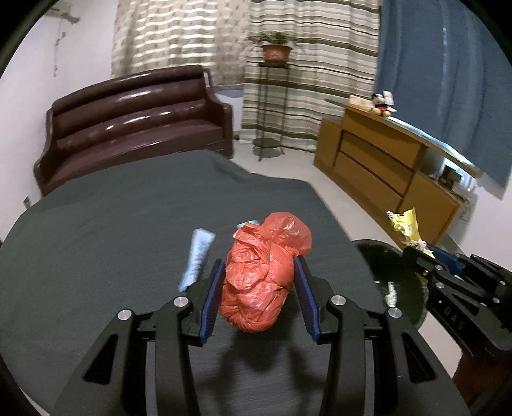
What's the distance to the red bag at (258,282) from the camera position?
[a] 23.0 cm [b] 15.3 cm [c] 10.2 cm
c
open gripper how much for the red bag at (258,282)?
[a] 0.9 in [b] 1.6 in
b
